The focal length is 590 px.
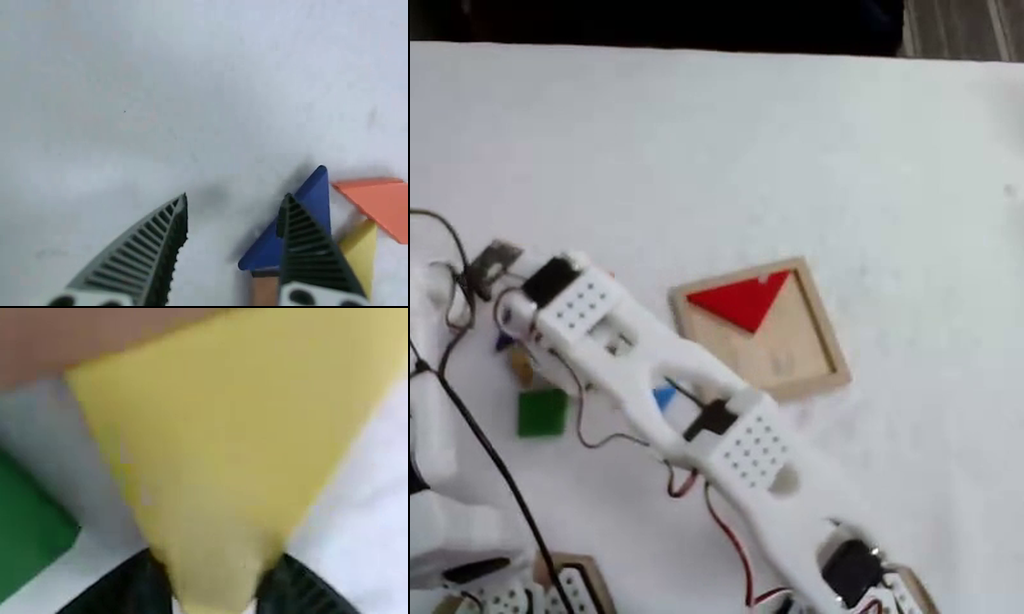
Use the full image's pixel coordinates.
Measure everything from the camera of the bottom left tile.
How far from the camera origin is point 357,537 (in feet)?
0.422

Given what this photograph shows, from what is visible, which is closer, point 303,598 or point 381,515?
point 303,598

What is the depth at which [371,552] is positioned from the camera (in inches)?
5.12

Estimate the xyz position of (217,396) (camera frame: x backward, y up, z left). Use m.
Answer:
(-0.104, 0.011, -0.002)

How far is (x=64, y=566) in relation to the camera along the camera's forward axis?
12.8 centimetres

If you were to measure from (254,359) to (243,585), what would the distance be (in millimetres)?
48

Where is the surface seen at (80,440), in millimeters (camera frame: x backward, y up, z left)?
(-115, 4, 24)

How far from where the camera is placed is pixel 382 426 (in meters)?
0.116

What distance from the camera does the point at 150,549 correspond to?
12.1 centimetres

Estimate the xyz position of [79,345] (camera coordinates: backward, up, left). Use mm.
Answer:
(-101, 20, 21)

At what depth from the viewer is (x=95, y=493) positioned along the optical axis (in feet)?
0.393

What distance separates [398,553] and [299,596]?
37 mm

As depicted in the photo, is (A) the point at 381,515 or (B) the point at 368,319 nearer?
(B) the point at 368,319

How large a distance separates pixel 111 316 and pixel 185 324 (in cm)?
1.2

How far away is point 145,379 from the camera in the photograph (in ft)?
0.338

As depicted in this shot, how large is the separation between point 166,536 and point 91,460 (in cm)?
2.1

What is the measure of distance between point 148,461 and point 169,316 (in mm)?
27

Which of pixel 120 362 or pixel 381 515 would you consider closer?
pixel 120 362

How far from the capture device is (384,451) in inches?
4.67

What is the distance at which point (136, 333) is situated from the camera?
0.100 meters

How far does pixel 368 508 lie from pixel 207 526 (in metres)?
0.035
